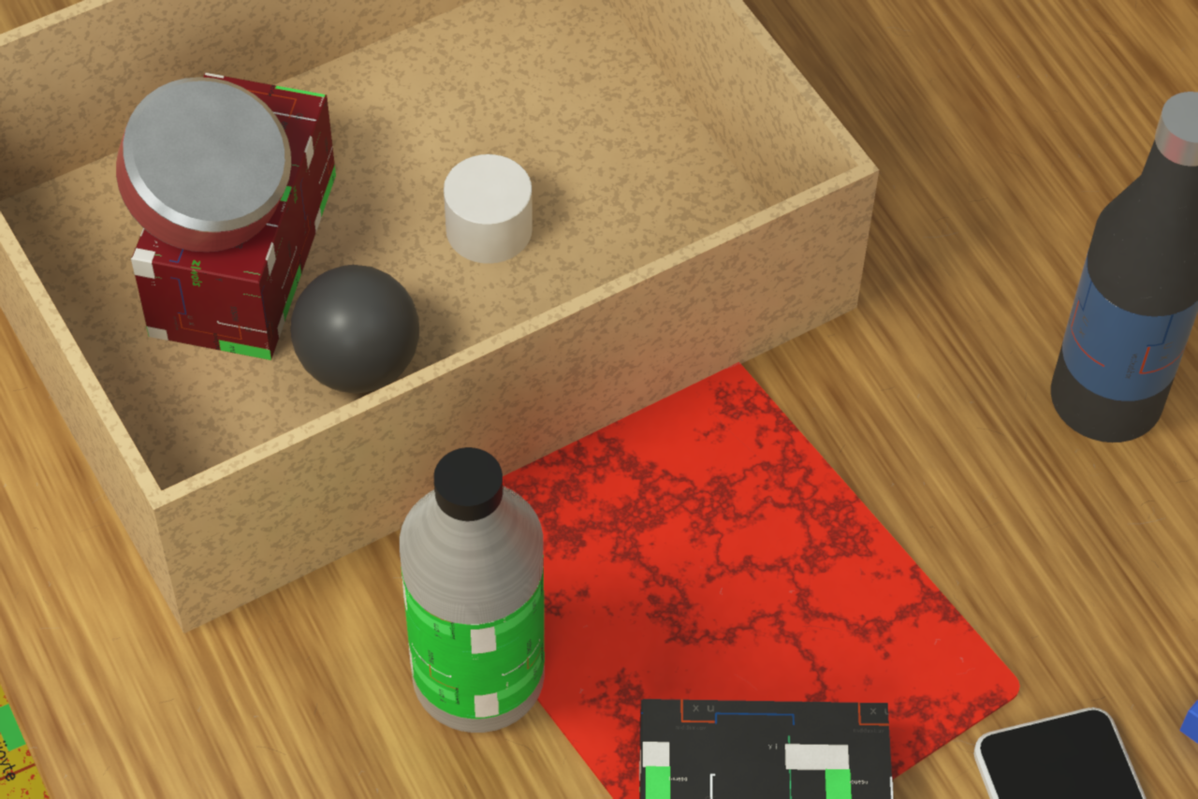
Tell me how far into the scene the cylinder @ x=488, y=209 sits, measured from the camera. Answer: 1.42 m.
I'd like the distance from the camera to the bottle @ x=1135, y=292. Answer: 1.28 m.
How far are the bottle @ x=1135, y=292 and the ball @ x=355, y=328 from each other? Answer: 0.39 m.
